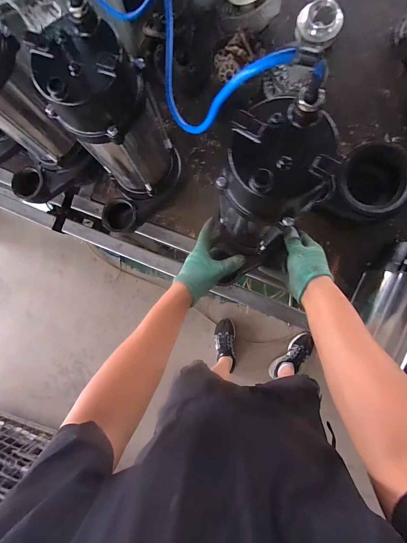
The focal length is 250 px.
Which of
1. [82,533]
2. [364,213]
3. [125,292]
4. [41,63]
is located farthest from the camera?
[125,292]

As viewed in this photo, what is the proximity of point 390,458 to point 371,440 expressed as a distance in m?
0.023

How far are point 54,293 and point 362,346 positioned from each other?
1.648 m

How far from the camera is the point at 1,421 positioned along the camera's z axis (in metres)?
1.332

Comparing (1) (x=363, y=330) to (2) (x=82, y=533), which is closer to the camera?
(2) (x=82, y=533)

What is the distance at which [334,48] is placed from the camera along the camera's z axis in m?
0.625

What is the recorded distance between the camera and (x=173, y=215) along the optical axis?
0.630 m

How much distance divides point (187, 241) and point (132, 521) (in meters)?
0.513

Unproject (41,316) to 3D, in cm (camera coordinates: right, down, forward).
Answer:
(-102.5, 29.1, 156.3)

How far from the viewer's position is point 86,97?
1.003 feet

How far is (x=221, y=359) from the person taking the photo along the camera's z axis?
120.8cm

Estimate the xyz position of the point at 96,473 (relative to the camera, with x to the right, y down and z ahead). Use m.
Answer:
(-0.117, 0.220, 0.262)

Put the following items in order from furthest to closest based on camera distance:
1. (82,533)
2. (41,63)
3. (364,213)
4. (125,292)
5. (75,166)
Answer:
(125,292) > (75,166) > (364,213) > (41,63) > (82,533)

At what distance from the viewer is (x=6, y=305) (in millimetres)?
1594

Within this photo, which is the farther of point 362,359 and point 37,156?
point 37,156

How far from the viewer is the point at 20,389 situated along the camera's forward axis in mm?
1548

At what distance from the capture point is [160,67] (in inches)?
24.79

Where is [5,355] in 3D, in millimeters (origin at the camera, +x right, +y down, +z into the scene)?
(-1351, 578, 1673)

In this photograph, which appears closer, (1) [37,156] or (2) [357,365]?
(2) [357,365]

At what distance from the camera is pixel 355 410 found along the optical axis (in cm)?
32.5

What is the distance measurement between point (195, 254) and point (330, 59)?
1.904 ft

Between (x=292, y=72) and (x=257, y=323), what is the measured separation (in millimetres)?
1105

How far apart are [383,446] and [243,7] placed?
2.830 ft
